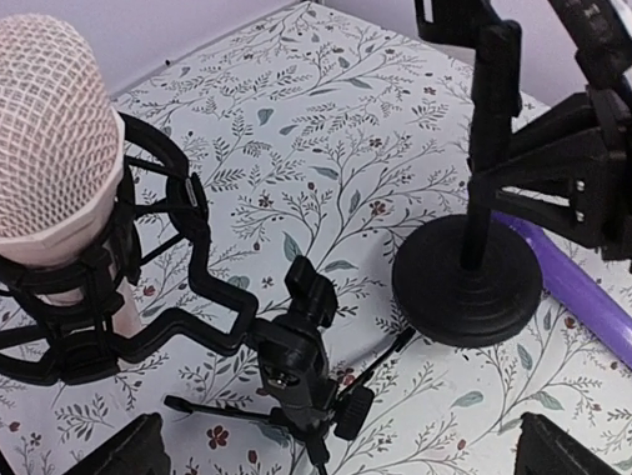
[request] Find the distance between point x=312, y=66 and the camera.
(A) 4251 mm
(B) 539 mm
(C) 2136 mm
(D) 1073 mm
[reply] (B)
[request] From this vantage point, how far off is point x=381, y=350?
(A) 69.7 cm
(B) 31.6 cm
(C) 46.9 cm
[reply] (B)
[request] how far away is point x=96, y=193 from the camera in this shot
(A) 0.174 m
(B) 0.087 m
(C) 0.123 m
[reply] (B)
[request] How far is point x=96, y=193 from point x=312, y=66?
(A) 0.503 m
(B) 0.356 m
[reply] (A)
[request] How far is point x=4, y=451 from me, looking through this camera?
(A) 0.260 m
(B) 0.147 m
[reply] (A)
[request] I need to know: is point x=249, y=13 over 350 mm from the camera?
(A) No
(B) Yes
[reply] (B)
